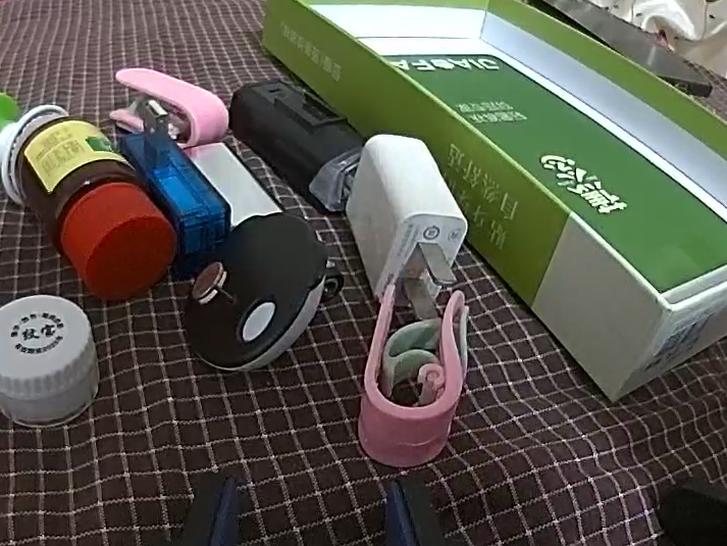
(1) Which direction, right or left, gets the red cap seen at column 117, row 241 over to the white charger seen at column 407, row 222?
Solution: right
(2) Compared with the pink clip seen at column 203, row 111, is the red cap seen at column 117, row 241 down or up in the picture?
Solution: down
(3) Consider the pink clip. Is the white charger to its right or its left in the image?
Solution: right
(4) Assuming the pink clip stays put, should the white charger be carried down or up in the picture to reach it?
Solution: up
